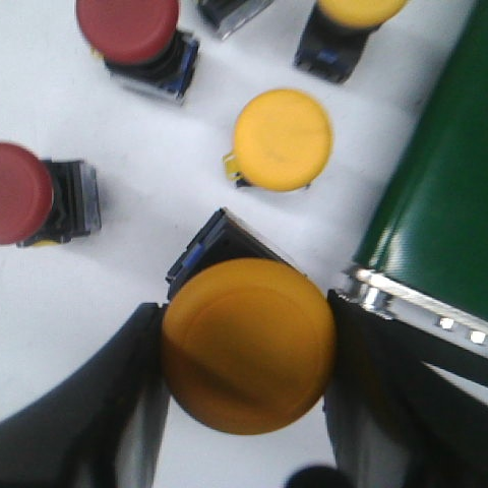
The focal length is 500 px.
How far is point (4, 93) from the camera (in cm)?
25.8
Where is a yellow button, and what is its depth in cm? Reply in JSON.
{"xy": [248, 345], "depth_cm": 10.3}
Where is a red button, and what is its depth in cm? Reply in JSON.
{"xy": [2, 187], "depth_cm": 18.5}
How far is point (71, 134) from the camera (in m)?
0.259
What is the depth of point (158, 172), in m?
0.259
